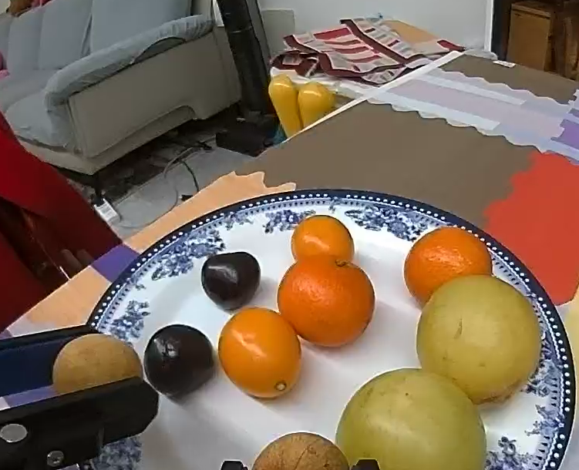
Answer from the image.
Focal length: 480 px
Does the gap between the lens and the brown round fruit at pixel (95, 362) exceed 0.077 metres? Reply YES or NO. YES
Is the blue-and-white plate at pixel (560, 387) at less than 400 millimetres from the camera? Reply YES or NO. YES
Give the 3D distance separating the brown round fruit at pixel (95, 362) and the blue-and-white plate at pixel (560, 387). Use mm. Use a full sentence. The estimated distance from the blue-and-white plate at pixel (560, 387) to the brown round fruit at pixel (95, 362) is 170 millimetres.
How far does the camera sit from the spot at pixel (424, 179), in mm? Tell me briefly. The depth of the spot at pixel (424, 179) is 315 millimetres.
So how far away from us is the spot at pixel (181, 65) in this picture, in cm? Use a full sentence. The camera is separated from the spot at pixel (181, 65) by 184.4 centimetres.
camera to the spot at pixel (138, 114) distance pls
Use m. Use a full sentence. The distance from the camera to the spot at pixel (138, 114) is 1.789 metres.
